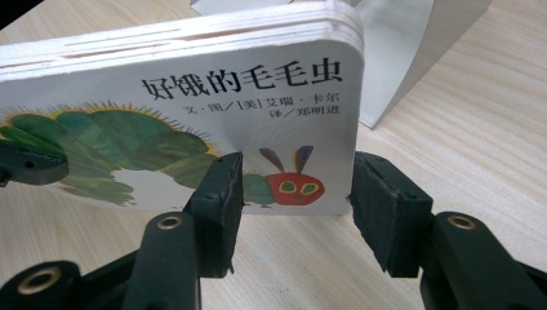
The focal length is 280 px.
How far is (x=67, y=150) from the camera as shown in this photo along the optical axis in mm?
129

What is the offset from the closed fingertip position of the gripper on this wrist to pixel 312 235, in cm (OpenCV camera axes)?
(1.5, 4.1, 5.3)

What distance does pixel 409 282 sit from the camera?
14.5 centimetres

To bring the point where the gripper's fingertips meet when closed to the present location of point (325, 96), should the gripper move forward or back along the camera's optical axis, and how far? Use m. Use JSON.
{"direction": "back", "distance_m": 0.037}

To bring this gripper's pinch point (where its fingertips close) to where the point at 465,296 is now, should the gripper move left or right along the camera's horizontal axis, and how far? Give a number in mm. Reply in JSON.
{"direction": "right", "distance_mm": 26}

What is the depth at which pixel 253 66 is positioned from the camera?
69 mm

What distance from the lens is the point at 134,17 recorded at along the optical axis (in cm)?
30.1

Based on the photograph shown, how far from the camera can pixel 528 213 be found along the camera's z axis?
5.79 inches

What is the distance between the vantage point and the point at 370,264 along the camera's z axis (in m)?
0.15

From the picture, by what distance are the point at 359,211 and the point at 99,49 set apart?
94mm

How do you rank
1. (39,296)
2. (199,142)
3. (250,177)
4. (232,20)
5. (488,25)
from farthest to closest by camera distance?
1. (488,25)
2. (250,177)
3. (199,142)
4. (232,20)
5. (39,296)

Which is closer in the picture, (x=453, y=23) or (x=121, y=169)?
(x=121, y=169)

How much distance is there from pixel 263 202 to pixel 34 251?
17.9 cm

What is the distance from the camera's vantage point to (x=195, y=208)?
0.07 meters

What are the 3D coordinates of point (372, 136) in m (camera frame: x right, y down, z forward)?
(0.065, -0.012, 0.184)

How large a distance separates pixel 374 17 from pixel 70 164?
0.784 ft

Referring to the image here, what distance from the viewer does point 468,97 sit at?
7.14 inches

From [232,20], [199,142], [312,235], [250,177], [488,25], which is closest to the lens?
[232,20]

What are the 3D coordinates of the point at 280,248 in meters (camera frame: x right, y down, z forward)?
(0.005, 0.056, 0.166)

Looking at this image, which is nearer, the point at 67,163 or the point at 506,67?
the point at 67,163

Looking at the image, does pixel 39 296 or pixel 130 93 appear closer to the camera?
pixel 39 296

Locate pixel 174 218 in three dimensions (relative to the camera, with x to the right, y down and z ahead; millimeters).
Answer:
(-24, 16, 69)

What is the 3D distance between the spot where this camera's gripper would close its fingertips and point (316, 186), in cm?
2.1

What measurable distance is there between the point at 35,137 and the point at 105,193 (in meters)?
0.07

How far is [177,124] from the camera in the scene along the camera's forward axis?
0.09 metres

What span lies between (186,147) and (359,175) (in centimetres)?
6.4

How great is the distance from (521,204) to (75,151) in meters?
0.23
